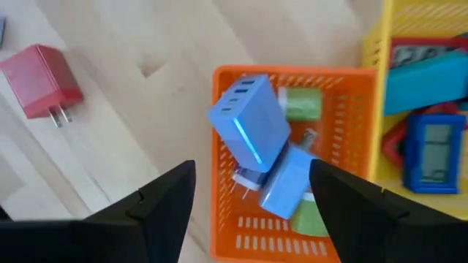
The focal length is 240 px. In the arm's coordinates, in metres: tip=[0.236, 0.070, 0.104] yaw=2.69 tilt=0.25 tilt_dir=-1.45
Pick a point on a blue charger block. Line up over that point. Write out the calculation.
Blue charger block: pixel (426, 83)
Spot straight below the gripper: (259, 147)
Error right in the picture ≈ 0.121 m
Error up in the picture ≈ 0.043 m
Picture right, in the arm's axes = (cos(yaw), sin(yaw)) = (cos(2.69), sin(2.69)) = (-0.900, 0.436)
Picture up, in the arm's axes = (-sin(yaw), cos(yaw)) = (-0.436, -0.900)
Move = error right * picture right + error up * picture up = 0.121 * (-0.900, 0.436) + 0.043 * (-0.436, -0.900) = (-0.128, 0.014) m
Goal = tip + move = (0.236, 0.070) + (-0.128, 0.014) = (0.108, 0.084) m
Length of the move = sqrt((-0.128)^2 + 0.014^2) = 0.129 m
Lined up before the move (within 0.02 m)? 0.129 >= 0.02, so no
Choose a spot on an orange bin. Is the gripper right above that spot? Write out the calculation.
Orange bin: pixel (254, 237)
Spot straight below the gripper: (259, 147)
Error right in the picture ≈ -0.003 m
Error up in the picture ≈ -0.089 m
Picture right, in the arm's axes = (cos(yaw), sin(yaw)) = (cos(2.69), sin(2.69)) = (-0.900, 0.436)
Picture up, in the arm's axes = (-sin(yaw), cos(yaw)) = (-0.436, -0.900)
Move = error right * picture right + error up * picture up = -0.003 * (-0.900, 0.436) + (-0.089) * (-0.436, -0.900) = (0.042, 0.079) m
Goal = tip + move = (0.236, 0.070) + (0.042, 0.079) = (0.278, 0.149) m
Length of the move = sqrt(0.042^2 + 0.079^2) = 0.089 m
Lined up (within 0.02 m)? 0.089 >= 0.02, so no
